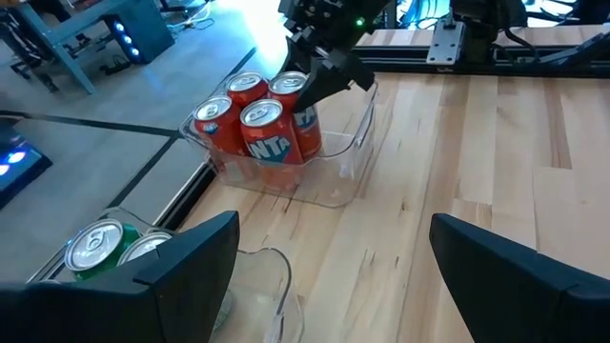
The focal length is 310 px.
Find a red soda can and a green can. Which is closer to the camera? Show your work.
Red soda can: at (270, 137), depth ≈ 37.8 cm
Green can: at (98, 246), depth ≈ 28.6 cm
Depths: 28.6 < 37.8
Closer: green can
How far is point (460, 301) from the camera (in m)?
0.089
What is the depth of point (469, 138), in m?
0.460
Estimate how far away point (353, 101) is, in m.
0.579
